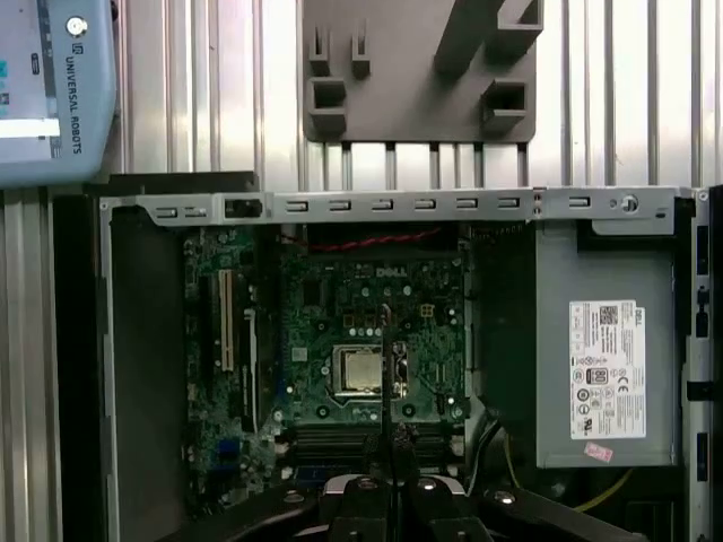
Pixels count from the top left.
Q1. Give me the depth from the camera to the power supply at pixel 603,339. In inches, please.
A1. around 9.8 in

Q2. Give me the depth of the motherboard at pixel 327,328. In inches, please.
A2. around 15.4 in

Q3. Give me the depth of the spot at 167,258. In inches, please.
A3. around 14.1 in

